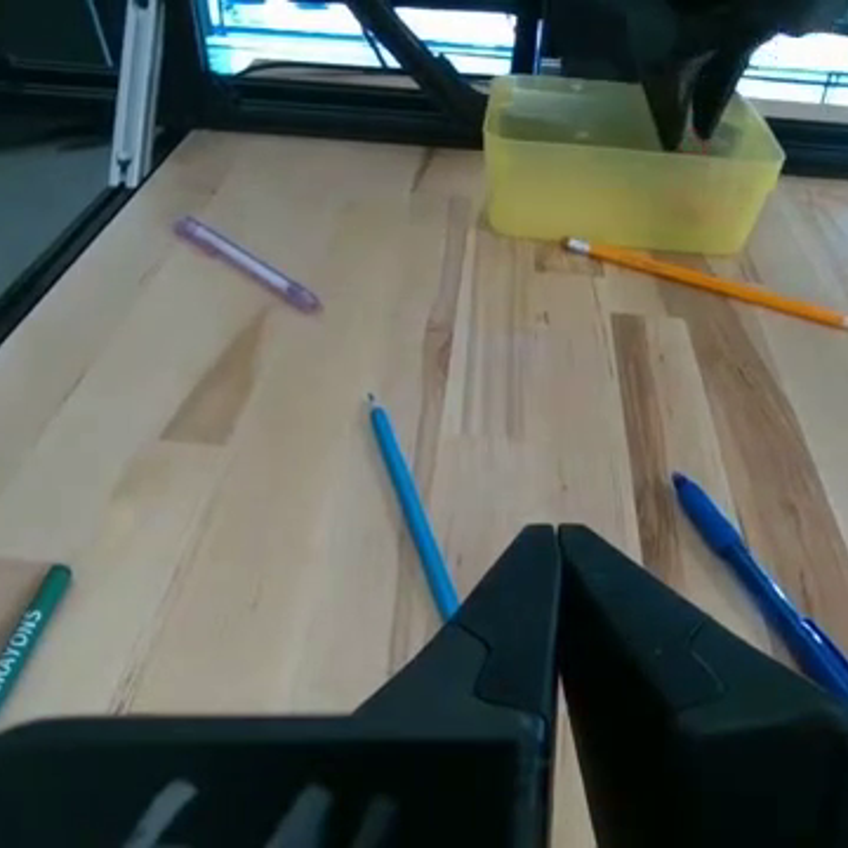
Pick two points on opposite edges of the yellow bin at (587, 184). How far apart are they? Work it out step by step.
True size: about 17.7 cm
Opposite edges: (486, 152), (777, 179)
Size in pixels = sqrt((777 - 486)^2 + (179 - 152)^2) = 292 px
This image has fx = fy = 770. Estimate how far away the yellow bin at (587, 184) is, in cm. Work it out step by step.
Depth = focal length * true size / size in pixels = 770 * 17.7 / 292 = 46.7 cm
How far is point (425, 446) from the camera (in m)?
0.347
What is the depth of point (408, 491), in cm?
31.9
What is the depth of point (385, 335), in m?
0.407
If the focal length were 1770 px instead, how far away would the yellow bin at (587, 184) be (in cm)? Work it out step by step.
Depth = focal length * true size / size in pixels = 1770 * 17.7 / 292 = 107.3 cm
